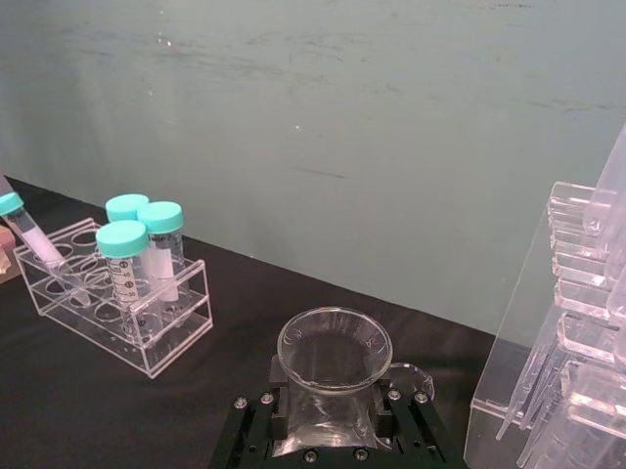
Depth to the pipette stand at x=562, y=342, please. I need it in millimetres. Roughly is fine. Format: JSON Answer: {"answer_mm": 118}
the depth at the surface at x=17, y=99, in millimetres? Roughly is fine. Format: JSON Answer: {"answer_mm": 1147}
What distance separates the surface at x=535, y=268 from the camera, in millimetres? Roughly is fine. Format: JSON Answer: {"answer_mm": 231}
